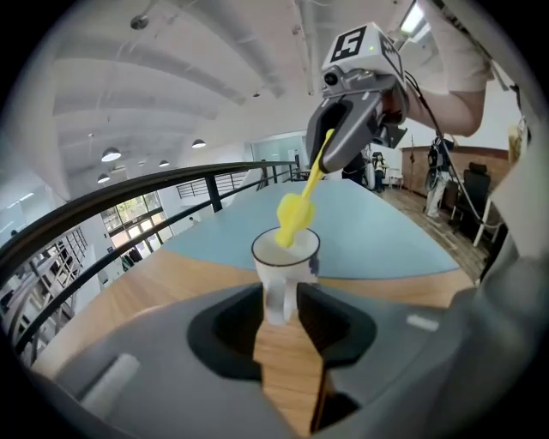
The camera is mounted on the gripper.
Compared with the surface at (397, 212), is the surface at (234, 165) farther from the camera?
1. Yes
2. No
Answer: 1
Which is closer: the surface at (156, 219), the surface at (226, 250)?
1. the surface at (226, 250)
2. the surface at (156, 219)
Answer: 1
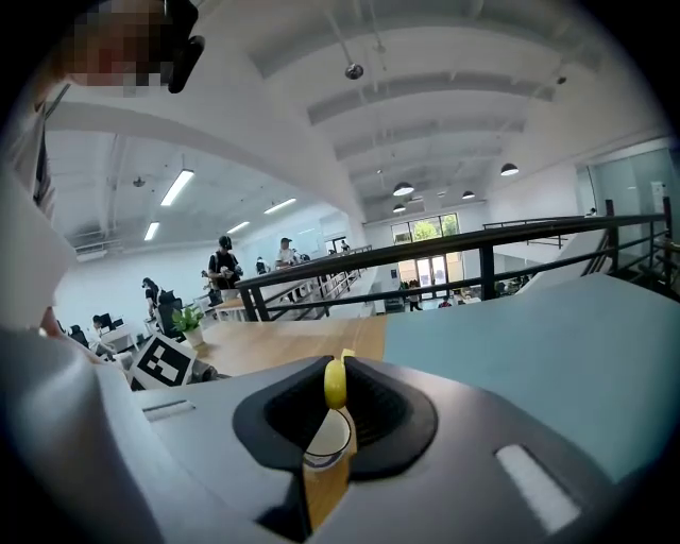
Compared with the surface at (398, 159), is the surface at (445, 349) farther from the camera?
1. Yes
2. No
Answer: 2
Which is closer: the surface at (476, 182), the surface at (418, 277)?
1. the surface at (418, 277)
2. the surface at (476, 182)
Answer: 2
